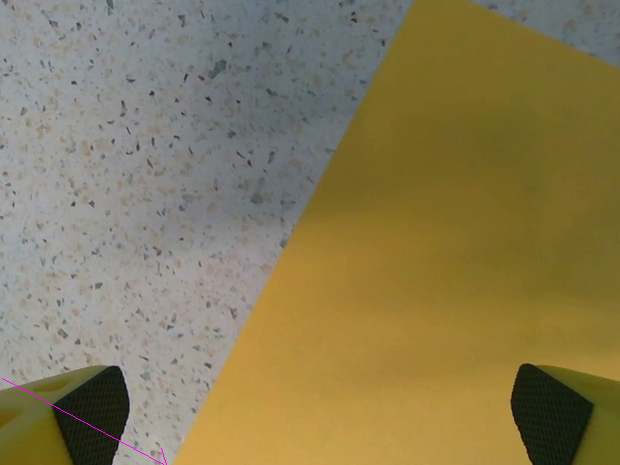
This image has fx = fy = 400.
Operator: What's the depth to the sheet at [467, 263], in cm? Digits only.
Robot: 11.9
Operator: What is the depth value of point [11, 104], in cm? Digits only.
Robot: 15.5
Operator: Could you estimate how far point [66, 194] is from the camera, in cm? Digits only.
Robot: 15.3
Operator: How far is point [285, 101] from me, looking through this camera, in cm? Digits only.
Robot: 12.8
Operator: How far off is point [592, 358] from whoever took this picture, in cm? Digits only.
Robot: 11.3
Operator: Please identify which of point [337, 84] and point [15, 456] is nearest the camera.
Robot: point [15, 456]
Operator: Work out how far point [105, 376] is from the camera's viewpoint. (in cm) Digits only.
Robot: 8.5
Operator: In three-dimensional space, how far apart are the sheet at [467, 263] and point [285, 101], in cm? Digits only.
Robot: 7.5
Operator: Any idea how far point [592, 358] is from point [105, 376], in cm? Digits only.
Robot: 12.8
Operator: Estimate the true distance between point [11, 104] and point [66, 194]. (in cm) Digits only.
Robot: 4.1
